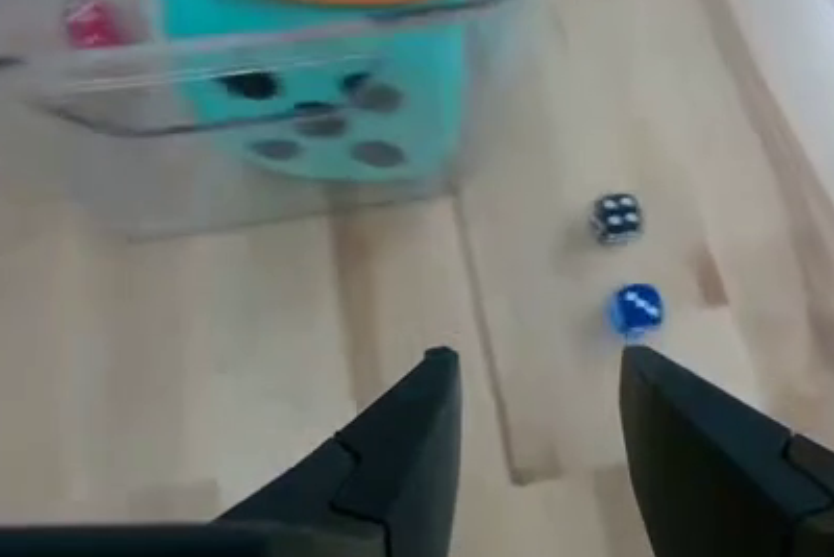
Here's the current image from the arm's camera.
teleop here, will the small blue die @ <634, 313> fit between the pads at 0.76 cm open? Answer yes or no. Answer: No
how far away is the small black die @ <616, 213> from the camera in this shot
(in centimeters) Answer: 23.2 cm.
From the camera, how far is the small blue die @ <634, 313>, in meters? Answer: The camera is 0.220 m from the small blue die @ <634, 313>.
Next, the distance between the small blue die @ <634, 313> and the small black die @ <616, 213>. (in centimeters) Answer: About 3.6 cm apart.
